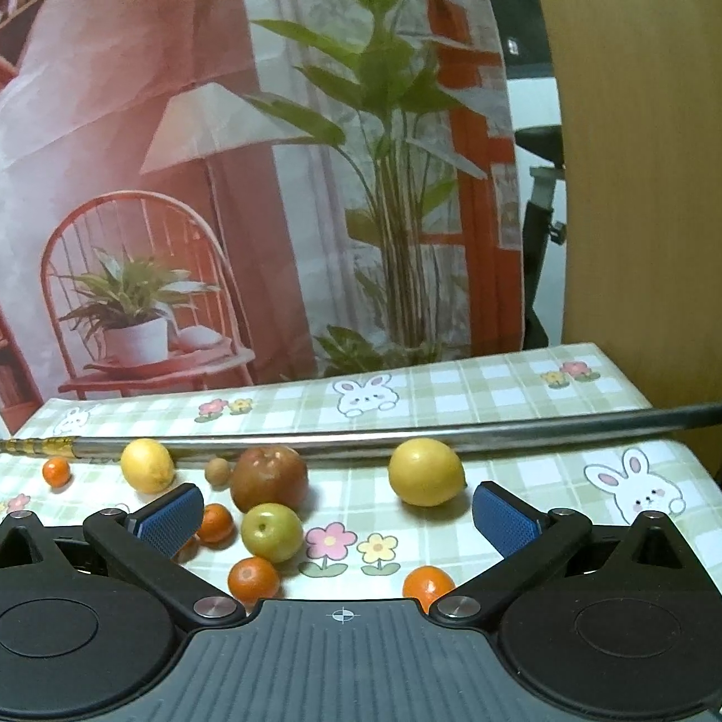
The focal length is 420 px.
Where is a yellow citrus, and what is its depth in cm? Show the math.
Location: (426, 471)
Opposite edges: (388, 480), (462, 464)
Size in pixels = √((462 - 388)² + (480 - 464)²) = 76 px
Physical size ≈ 5.9 cm
Depth = focal length × physical size / size in pixels = 420 × 5.9 / 76 = 32.6 cm
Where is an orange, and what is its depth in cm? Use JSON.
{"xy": [254, 580], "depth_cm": 26.4}
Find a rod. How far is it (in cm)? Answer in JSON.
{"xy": [467, 434], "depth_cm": 36.1}
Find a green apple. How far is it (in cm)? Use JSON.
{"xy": [271, 532], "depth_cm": 28.8}
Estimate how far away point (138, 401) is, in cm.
58.3
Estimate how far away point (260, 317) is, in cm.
71.1
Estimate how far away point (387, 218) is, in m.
0.61
